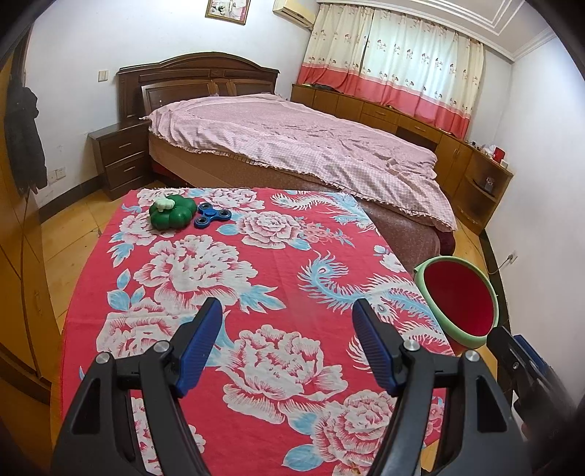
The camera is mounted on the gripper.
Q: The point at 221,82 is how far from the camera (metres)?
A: 1.81 meters
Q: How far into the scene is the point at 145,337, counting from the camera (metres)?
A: 0.21 meters
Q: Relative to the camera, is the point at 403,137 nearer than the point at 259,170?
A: no
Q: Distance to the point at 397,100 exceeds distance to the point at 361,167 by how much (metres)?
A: 1.62 meters
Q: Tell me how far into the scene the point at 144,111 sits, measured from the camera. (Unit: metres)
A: 1.28 meters
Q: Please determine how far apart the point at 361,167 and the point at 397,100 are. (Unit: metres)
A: 2.66 meters
